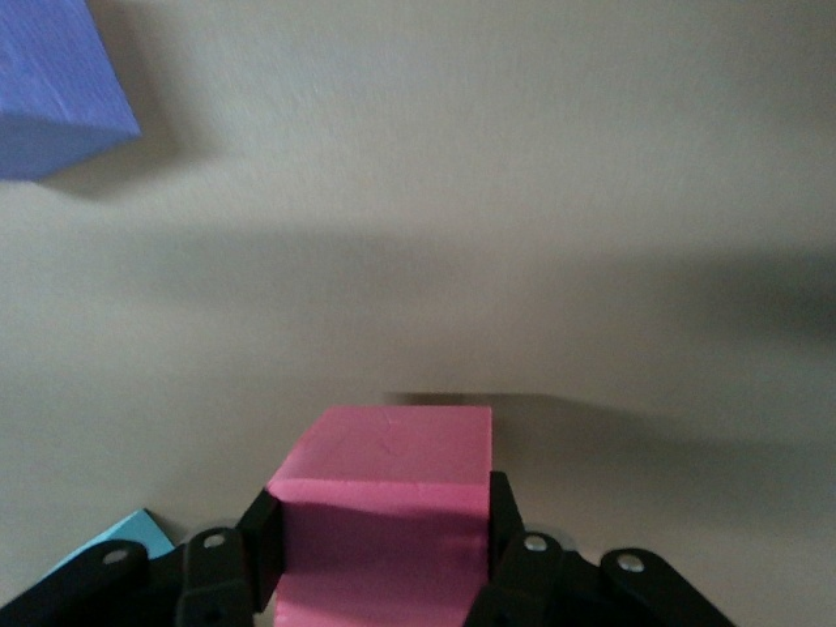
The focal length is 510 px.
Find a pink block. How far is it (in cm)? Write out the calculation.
Location: (382, 489)
Endpoints: (285, 516), (487, 516)
Span in pixels = 487 − 285 = 202 px
Physical span ≈ 5.1 cm
Depth = focal length × physical span / span in pixels = 510 × 5.1 / 202 = 12.9 cm
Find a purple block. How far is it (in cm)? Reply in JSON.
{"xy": [65, 110], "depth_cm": 17.4}
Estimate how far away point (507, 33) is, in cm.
17.7
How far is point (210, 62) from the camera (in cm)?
19.7
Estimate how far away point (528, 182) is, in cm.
18.8
